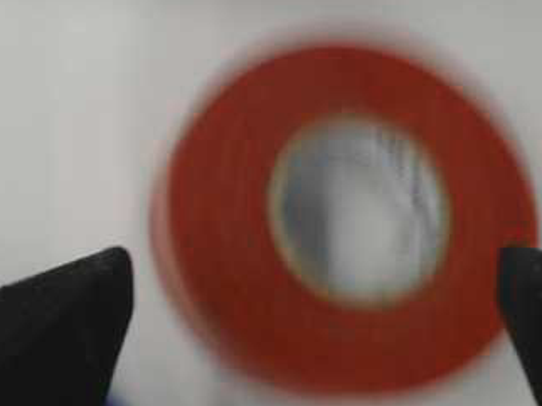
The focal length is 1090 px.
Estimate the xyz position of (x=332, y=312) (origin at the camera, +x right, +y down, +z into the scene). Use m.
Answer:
(0.011, 0.020, 0.198)

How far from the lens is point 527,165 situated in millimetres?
240

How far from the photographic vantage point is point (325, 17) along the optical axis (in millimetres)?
234

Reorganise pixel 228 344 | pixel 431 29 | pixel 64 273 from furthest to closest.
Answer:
pixel 431 29 > pixel 228 344 > pixel 64 273

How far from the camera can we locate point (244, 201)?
0.20 metres

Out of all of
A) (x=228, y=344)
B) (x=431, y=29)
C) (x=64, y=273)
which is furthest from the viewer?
(x=431, y=29)

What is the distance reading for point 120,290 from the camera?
0.15m

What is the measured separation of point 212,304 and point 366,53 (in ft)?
0.19

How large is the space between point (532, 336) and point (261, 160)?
2.95 inches

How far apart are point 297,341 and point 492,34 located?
0.296 ft

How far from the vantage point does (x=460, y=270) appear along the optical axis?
20.8 cm

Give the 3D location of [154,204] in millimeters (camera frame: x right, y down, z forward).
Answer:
(-23, 0, 211)

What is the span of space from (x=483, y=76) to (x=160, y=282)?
0.282 ft

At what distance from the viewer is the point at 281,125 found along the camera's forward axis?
0.671 ft

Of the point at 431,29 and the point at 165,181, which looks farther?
the point at 431,29

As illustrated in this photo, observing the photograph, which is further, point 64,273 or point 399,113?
point 399,113

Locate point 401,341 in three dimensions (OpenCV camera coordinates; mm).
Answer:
(24, 25, 201)

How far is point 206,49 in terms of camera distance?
22.6 cm

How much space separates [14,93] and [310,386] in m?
0.08

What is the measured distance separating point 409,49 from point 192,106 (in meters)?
0.05

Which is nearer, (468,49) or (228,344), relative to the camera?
(228,344)

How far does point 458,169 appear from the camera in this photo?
0.699 feet

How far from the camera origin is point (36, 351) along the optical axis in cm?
11.2
